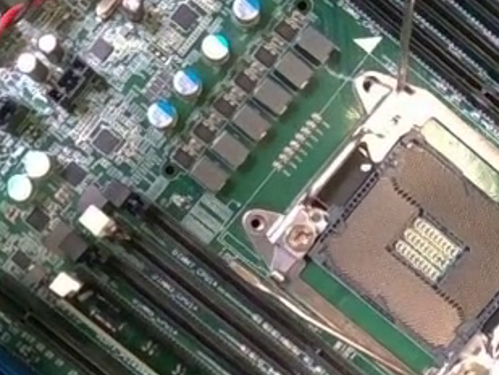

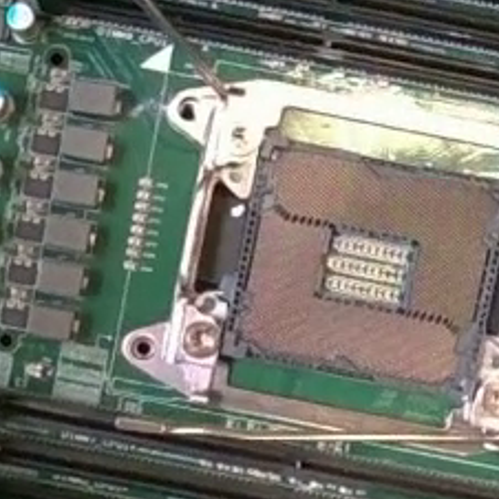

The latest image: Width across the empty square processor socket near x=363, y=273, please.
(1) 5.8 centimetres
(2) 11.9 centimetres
(1)
